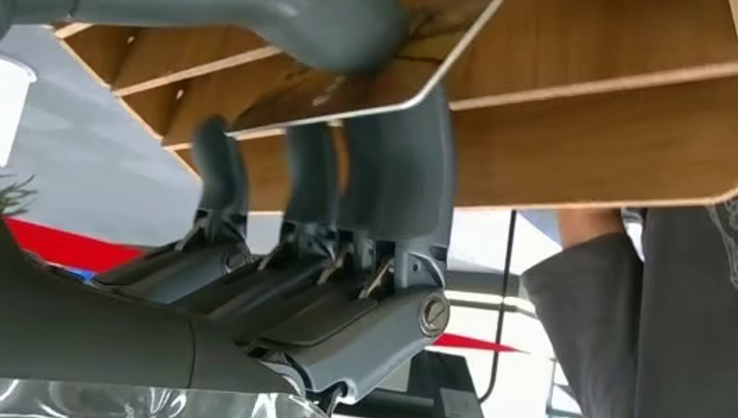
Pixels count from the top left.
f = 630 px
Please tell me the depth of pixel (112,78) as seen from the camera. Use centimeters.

Depth: 25.4 centimeters.

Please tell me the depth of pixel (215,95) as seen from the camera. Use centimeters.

Depth: 26.3 centimeters.

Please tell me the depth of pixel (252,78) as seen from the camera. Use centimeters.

Depth: 25.1 centimeters.

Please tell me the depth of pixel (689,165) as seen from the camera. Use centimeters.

Depth: 16.7 centimeters.

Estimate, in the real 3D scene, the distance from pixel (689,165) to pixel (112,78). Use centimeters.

It comes to 21.4 centimeters.

